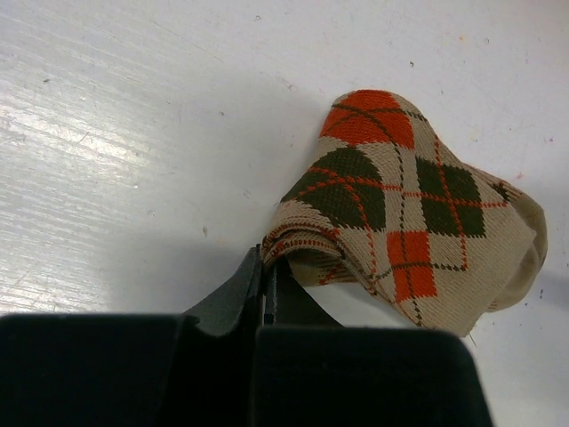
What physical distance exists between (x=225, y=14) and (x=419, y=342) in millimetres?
159

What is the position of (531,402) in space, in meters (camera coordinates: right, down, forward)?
(0.159, 0.120, 0.221)

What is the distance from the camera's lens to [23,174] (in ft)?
0.402

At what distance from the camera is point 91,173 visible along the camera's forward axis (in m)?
0.130

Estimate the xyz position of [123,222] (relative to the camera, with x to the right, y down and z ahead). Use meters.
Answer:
(-0.062, 0.003, 0.134)

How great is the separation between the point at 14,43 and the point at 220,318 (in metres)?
0.126

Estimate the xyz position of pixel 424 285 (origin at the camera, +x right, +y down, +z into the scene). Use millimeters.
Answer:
(66, 32, 161)

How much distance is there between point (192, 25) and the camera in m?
0.145

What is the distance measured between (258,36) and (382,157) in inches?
3.16

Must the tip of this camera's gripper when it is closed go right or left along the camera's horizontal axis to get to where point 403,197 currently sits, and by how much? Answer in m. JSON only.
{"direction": "right", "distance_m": 0.056}

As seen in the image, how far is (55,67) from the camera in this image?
4.98 inches

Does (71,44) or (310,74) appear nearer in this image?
(71,44)

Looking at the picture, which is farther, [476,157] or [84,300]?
[476,157]

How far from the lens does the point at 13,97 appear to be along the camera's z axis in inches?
4.79

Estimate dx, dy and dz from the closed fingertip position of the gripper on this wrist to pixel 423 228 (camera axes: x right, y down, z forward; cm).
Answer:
(6.9, -1.2, 0.6)

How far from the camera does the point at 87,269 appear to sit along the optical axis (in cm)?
12.9

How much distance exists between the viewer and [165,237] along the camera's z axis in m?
0.140

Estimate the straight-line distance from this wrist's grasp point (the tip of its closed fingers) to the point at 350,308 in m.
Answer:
0.053

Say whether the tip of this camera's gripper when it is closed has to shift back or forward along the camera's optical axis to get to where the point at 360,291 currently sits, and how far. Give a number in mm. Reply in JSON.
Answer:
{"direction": "forward", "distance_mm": 25}

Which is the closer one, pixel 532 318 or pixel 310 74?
pixel 310 74

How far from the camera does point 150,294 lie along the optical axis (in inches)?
5.42

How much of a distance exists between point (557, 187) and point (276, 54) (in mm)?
212

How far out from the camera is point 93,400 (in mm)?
30

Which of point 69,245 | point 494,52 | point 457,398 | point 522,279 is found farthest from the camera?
point 494,52

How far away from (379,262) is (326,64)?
0.100 m

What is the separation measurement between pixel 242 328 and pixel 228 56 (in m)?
0.124

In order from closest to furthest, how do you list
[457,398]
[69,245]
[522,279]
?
1. [457,398]
2. [69,245]
3. [522,279]
